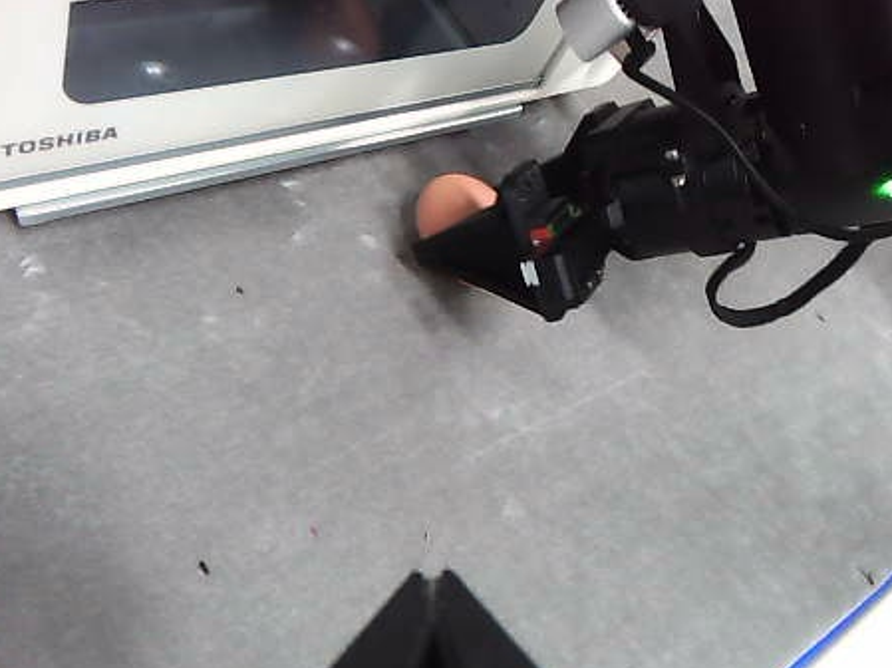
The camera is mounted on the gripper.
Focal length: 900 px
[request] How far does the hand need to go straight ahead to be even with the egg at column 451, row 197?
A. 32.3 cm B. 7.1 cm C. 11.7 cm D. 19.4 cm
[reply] A
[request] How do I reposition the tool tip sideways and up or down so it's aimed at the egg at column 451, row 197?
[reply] Right: 0.7 cm, up: 0.2 cm.
